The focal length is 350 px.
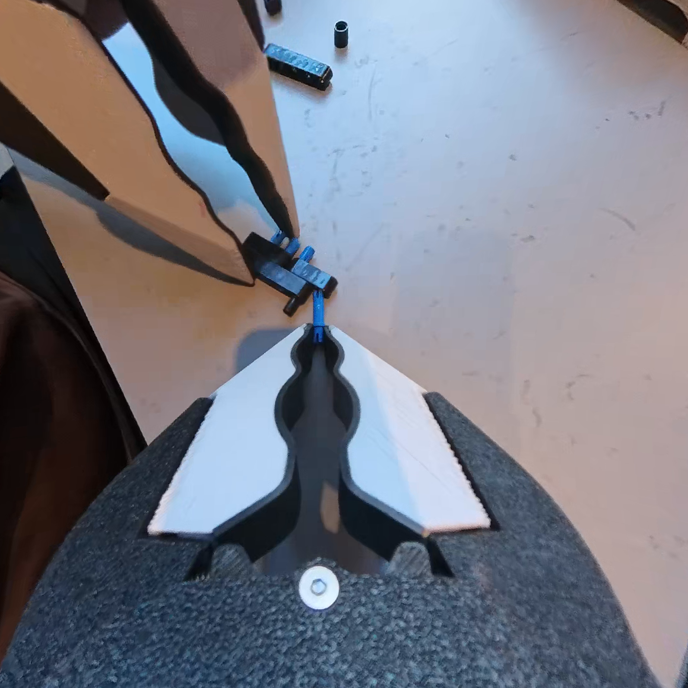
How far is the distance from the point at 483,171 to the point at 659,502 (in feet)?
0.514

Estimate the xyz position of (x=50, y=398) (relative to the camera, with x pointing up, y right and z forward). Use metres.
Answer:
(-0.032, -0.171, 0.189)

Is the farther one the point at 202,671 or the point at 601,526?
the point at 601,526

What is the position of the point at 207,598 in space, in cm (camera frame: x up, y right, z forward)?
(-3.7, -2.0, 4.7)

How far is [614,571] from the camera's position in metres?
0.130

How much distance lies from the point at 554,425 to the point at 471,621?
11.8cm

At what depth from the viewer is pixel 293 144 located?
0.595ft

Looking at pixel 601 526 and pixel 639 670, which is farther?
pixel 601 526

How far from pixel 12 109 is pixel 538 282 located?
185mm

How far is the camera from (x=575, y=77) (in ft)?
0.617

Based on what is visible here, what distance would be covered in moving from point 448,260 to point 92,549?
0.159 m

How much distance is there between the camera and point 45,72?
0.085 metres

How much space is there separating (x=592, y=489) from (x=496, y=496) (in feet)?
0.319

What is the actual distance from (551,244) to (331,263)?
3.88 inches

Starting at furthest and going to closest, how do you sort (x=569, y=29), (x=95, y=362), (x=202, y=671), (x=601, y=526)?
(x=95, y=362) > (x=569, y=29) > (x=601, y=526) > (x=202, y=671)

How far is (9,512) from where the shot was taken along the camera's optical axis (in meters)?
0.148

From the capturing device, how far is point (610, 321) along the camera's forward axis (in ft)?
0.510

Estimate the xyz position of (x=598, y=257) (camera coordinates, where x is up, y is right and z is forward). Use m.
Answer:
(0.037, 0.110, 0.163)

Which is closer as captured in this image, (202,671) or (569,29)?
(202,671)

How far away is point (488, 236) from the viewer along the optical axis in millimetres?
167

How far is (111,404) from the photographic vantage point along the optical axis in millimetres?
227

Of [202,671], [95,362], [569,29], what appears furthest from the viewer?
[95,362]

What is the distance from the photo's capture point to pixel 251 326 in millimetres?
157
